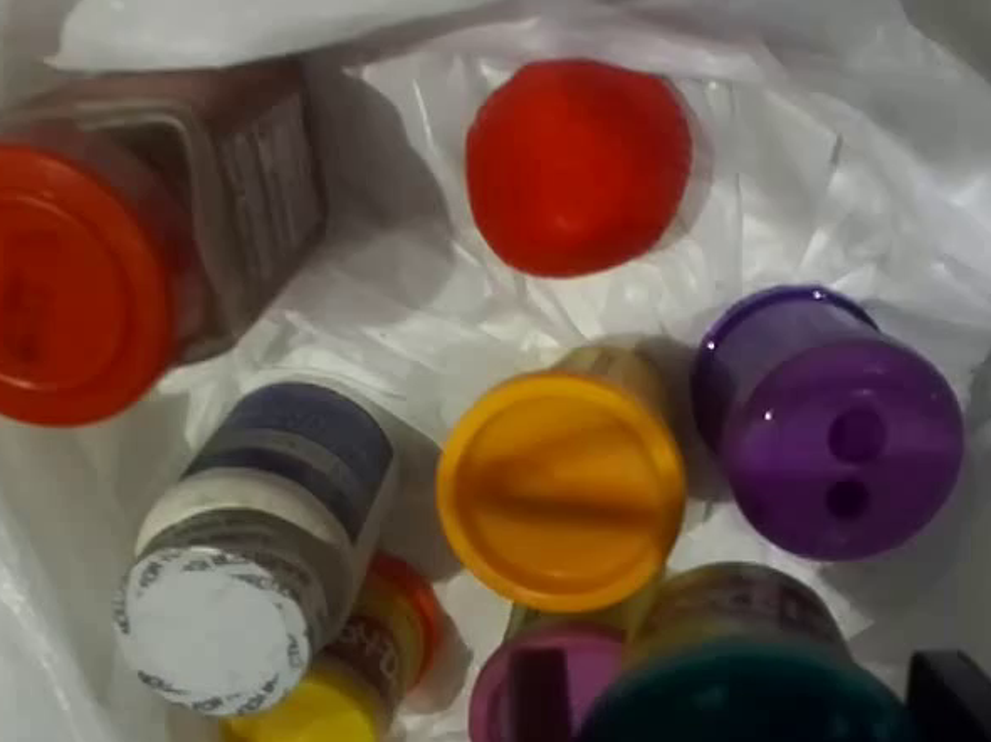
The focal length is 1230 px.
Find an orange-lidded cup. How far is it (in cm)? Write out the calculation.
Position in the image: (561, 467)
Endpoints: (518, 376), (619, 601)
Size in the image = √((619 - 518)² + (601 - 376)²) = 247 px
Real size ≈ 5.0 cm
Depth = focal length · real size / size in the image = 1230 · 5.0 / 247 = 24.9 cm
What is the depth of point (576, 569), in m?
0.253
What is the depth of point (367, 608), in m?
0.303
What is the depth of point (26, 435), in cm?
25.2
